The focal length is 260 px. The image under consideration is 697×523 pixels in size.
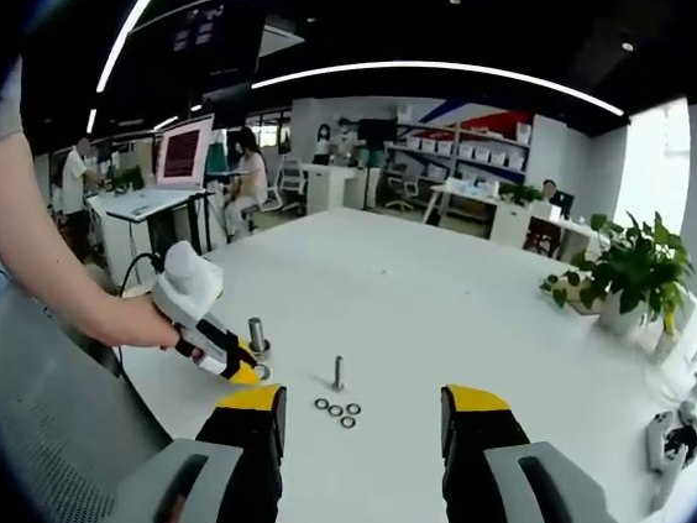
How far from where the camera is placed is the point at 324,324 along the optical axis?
1.516ft

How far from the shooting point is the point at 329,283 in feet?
1.983

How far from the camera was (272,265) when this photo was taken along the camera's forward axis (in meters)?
0.675

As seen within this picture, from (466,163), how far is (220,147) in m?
4.591

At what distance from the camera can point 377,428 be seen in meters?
0.271

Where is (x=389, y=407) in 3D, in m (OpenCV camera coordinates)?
(0.054, 0.191, 0.301)

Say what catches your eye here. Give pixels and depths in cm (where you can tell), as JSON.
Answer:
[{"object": "bolt", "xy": [339, 372], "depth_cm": 31.4}, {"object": "stud", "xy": [258, 336], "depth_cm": 35.6}, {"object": "small rings", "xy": [336, 408]}, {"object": "worktop", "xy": [433, 298], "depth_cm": 57.2}]

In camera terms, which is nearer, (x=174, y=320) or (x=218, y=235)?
(x=174, y=320)

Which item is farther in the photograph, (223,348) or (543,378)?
(543,378)

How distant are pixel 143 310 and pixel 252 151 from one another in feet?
8.221

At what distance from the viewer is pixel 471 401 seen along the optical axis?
0.083m

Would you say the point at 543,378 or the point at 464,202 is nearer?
the point at 543,378

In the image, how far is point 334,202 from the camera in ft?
12.535

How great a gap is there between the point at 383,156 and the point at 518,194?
7.545 feet

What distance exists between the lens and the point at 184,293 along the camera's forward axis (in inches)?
8.99

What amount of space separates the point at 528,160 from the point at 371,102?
3.607 m

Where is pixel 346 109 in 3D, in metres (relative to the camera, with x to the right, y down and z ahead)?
(-0.061, -3.573, 5.378)

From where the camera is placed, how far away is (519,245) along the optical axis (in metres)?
2.499
